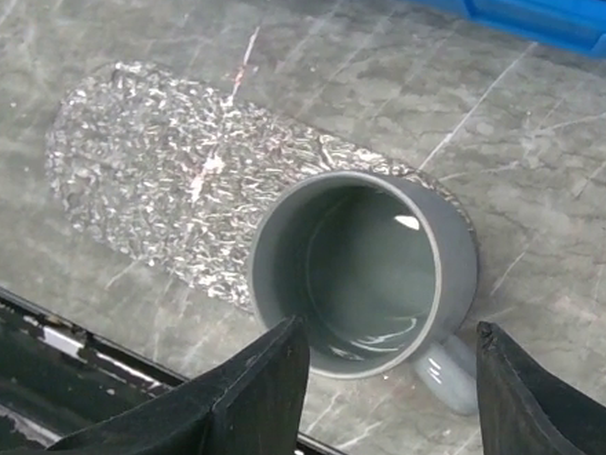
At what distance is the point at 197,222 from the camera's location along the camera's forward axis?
0.39 meters

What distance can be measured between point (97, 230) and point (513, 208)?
26.4 cm

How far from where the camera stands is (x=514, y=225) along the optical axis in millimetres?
318

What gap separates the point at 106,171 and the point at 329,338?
18.7cm

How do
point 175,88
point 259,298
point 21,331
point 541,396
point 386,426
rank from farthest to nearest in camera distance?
point 21,331 → point 175,88 → point 386,426 → point 259,298 → point 541,396

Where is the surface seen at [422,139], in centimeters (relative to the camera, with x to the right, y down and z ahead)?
(6.9, -5.0, 34.0)

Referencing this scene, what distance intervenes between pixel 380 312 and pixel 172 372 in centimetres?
14.4

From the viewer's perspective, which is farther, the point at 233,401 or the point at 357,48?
the point at 357,48

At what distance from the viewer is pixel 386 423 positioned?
0.34 m

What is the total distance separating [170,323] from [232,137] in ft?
0.40

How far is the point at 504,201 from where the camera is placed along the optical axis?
32.1cm

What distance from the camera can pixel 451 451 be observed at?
0.33m

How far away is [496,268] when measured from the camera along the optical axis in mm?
321

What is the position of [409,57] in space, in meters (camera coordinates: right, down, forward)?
(0.062, -0.098, 0.344)

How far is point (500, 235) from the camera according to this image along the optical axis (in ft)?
1.05

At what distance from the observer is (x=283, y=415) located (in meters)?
0.12

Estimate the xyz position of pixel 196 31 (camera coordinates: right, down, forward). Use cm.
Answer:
(-6.4, -12.2, 39.4)

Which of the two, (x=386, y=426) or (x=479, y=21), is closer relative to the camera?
(x=479, y=21)

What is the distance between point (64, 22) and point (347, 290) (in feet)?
0.86

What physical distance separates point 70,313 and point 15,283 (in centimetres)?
4.7

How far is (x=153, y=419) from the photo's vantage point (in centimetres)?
8.7

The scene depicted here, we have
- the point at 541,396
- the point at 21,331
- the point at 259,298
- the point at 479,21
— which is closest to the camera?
the point at 541,396

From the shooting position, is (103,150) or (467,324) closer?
(467,324)
